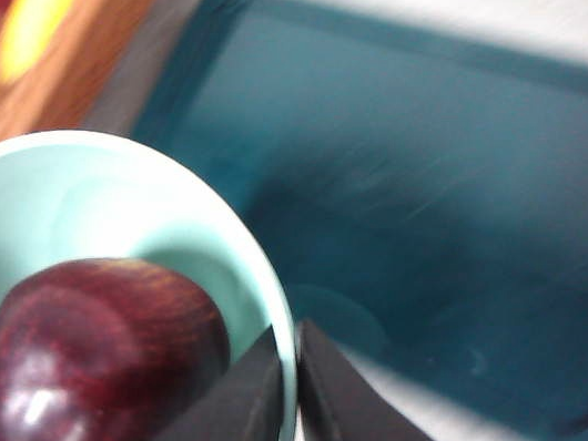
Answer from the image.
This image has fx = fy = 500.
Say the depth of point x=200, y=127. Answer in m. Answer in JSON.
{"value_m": 0.273}

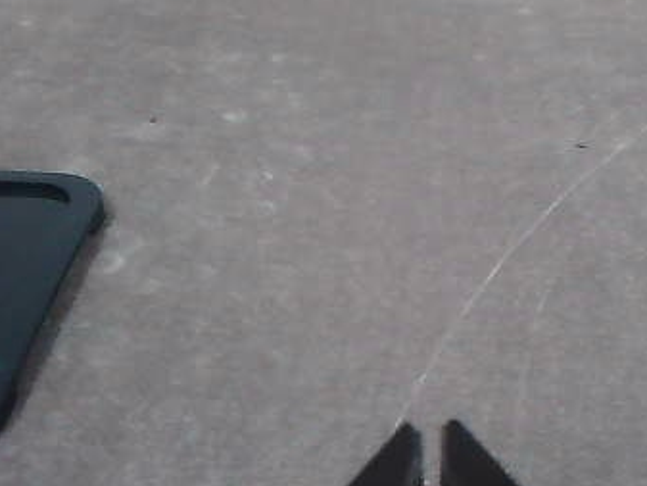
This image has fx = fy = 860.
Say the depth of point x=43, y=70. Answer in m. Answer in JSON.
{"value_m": 0.499}

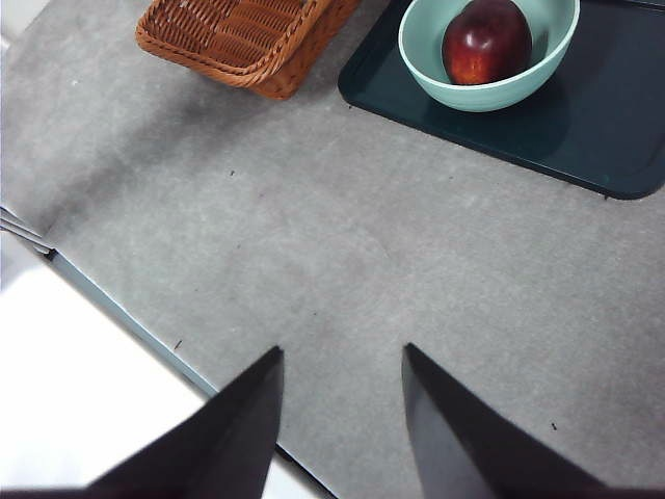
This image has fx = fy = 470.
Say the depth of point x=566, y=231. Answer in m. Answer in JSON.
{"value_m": 0.308}

